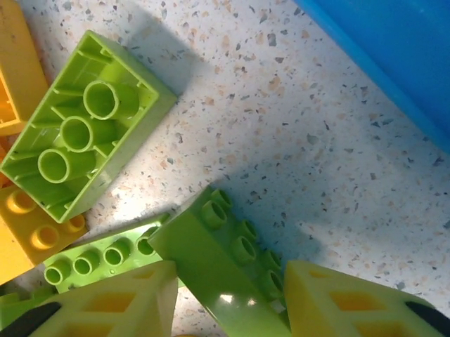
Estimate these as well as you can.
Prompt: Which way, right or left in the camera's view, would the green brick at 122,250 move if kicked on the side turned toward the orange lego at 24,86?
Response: right

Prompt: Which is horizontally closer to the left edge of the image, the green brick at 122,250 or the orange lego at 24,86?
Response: the orange lego

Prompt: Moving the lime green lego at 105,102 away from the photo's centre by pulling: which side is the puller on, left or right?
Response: left

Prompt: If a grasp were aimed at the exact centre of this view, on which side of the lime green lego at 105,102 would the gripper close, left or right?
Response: right

